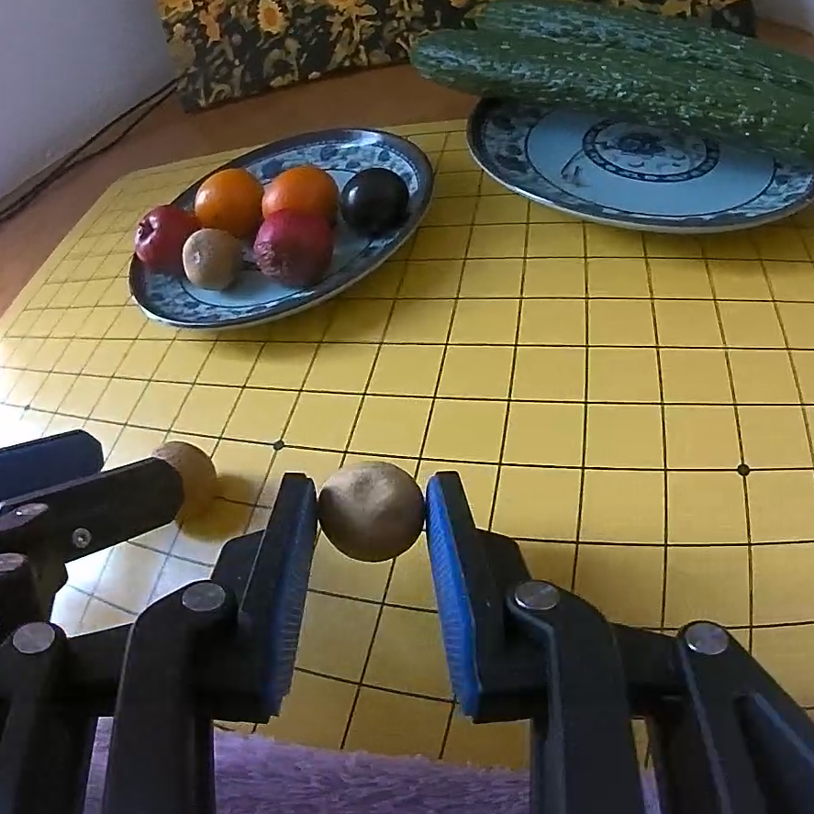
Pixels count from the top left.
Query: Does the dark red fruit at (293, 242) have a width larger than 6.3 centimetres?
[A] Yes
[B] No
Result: B
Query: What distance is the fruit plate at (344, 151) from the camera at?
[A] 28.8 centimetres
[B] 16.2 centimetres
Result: A
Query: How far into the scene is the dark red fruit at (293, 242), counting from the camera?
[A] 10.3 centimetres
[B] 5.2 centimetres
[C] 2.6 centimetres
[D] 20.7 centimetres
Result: D
